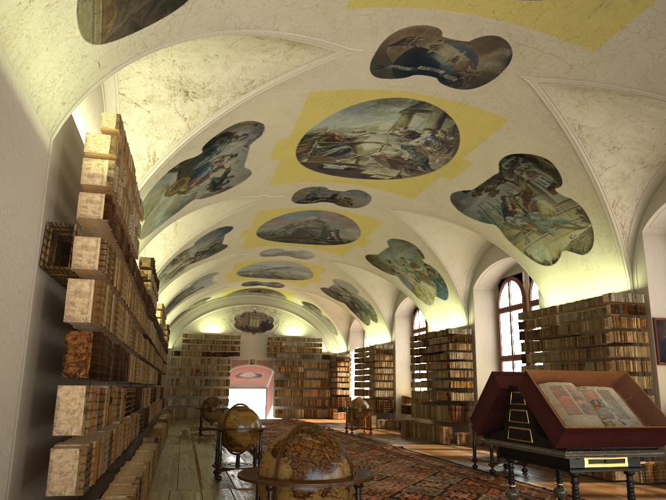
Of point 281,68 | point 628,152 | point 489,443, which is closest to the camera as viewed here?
point 489,443

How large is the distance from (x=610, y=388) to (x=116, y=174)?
5860mm

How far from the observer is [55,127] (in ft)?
19.2

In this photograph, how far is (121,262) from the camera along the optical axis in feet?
25.0

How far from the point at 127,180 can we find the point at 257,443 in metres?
12.7

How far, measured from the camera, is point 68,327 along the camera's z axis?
306 inches

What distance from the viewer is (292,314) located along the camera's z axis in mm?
36629

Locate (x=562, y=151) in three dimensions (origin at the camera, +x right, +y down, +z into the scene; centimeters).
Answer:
(483, -231, 1212)

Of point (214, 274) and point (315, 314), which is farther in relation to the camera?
point (315, 314)

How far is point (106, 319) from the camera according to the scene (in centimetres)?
642

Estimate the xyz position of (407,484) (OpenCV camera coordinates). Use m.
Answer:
(1.39, 4.16, 10.75)

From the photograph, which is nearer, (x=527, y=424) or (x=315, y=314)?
(x=527, y=424)

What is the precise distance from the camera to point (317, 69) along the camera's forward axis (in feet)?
33.0

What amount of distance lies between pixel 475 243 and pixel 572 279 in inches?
192

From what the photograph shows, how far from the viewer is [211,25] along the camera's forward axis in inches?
289

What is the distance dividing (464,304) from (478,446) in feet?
15.9

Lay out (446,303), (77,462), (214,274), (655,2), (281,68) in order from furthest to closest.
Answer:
(214,274)
(446,303)
(281,68)
(655,2)
(77,462)

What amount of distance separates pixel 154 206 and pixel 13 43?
778 cm

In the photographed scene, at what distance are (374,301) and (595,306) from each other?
14.9 meters

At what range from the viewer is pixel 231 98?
10.0 m

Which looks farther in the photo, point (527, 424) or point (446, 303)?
point (446, 303)

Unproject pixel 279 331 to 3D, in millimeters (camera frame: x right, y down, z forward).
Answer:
(-3329, 4361, 36212)

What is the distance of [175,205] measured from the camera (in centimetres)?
1331
